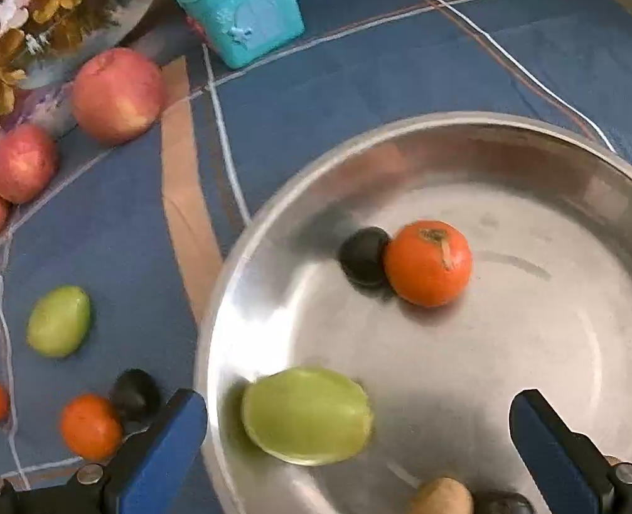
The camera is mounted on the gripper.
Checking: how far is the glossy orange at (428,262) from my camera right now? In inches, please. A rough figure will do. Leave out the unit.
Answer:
6
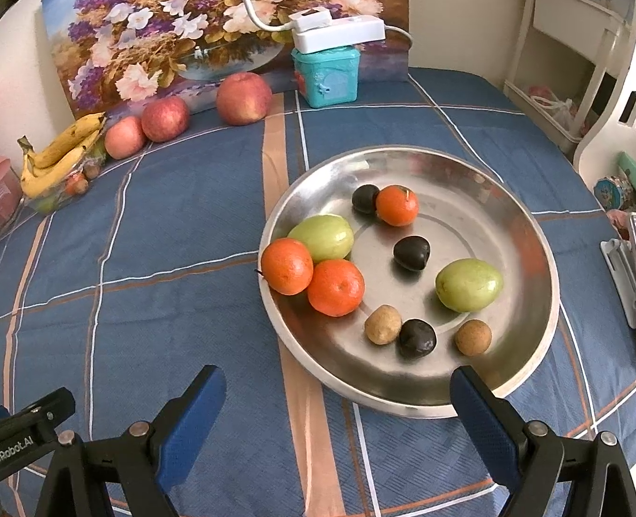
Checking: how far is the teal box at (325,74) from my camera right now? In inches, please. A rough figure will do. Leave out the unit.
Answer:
13
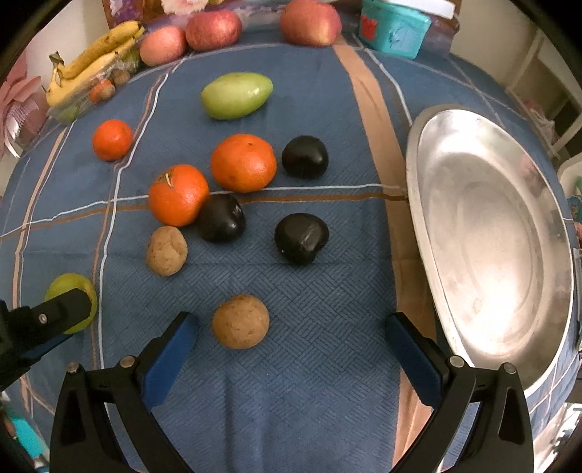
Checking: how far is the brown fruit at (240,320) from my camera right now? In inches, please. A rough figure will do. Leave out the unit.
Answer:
3
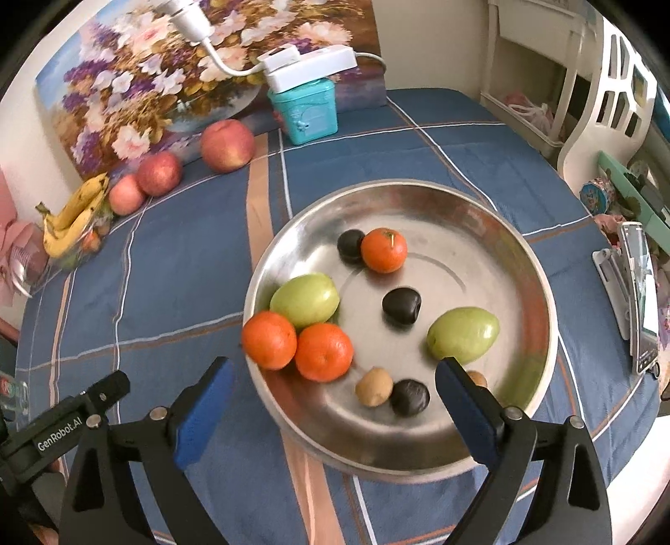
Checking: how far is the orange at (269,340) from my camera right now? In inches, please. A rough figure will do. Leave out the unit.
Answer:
6
